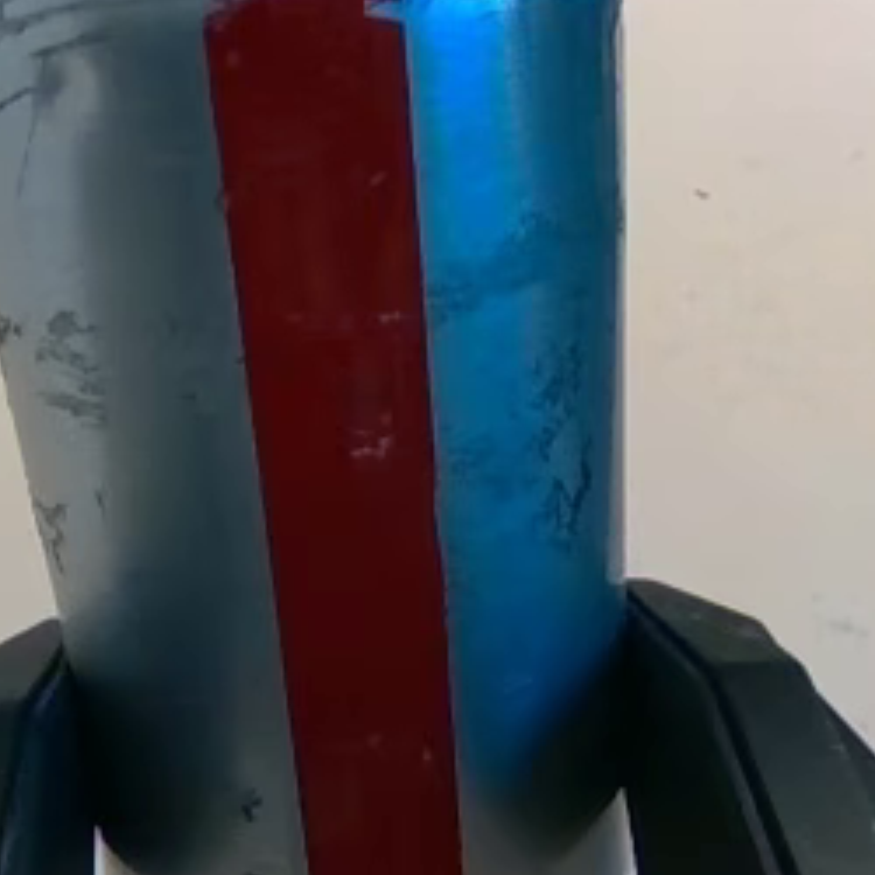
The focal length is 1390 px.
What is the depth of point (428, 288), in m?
0.08
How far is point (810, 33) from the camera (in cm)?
52.3
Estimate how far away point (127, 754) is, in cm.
10.7
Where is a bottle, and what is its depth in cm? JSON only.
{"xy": [271, 15], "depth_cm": 7.7}
